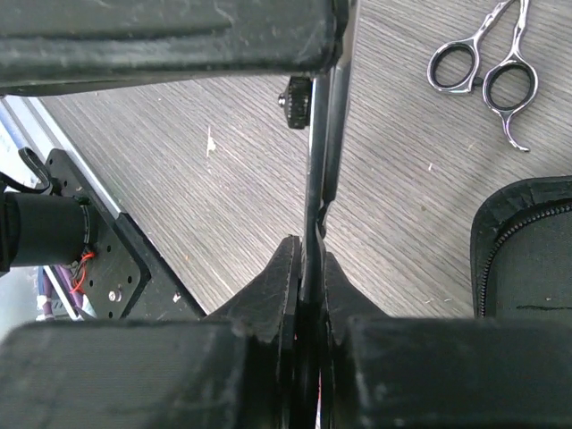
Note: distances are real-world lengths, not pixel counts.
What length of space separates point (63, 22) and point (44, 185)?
39.6cm

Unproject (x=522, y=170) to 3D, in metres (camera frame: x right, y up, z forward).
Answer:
(0.112, 0.021, 0.174)

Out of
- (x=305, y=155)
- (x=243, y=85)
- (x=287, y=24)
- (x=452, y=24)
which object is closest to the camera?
(x=287, y=24)

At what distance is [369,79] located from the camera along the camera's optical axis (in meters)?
0.22

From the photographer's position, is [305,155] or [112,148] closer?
[305,155]

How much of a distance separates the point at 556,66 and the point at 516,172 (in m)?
0.05

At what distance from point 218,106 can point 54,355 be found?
278 millimetres

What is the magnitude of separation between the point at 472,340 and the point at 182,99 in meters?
0.32

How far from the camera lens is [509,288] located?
15.2 centimetres

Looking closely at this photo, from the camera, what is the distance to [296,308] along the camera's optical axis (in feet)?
0.29

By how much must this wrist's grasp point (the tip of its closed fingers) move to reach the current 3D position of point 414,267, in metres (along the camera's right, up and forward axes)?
(0.059, -0.011, 0.052)

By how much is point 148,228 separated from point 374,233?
0.666 ft

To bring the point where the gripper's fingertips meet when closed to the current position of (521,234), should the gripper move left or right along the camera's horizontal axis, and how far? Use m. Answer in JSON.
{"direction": "right", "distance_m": 0.080}

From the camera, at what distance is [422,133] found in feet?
0.67

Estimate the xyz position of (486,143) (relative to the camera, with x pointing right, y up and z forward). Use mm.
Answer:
(100, 35, 184)

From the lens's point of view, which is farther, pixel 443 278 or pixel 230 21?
pixel 443 278

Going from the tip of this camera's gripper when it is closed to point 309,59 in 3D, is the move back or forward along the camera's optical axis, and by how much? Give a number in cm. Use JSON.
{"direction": "back", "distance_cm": 9.8}

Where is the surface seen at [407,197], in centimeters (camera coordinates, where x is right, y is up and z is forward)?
(6.6, 0.9, 20.6)

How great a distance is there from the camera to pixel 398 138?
0.692ft

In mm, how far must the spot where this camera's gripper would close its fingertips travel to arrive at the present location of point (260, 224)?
119

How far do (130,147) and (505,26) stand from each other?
0.999ft

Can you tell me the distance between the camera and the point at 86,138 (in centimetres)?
40.0

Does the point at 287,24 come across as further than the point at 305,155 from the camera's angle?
No

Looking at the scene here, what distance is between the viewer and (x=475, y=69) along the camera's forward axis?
0.607 ft

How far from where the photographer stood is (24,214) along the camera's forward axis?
31.8 centimetres

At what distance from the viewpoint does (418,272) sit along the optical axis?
20.0 cm

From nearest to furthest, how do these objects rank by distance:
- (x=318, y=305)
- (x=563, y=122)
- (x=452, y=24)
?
(x=318, y=305) → (x=563, y=122) → (x=452, y=24)
